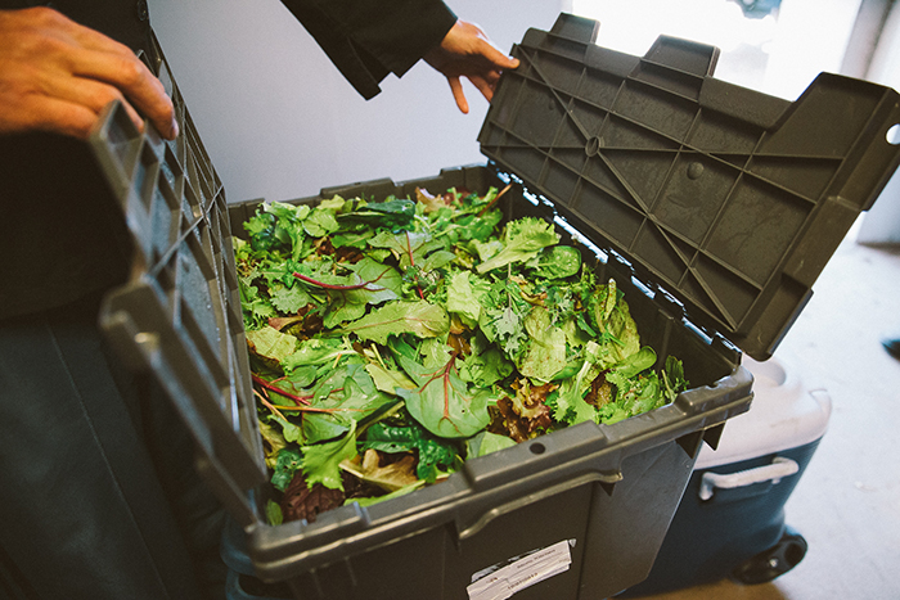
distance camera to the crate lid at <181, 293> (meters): 0.49
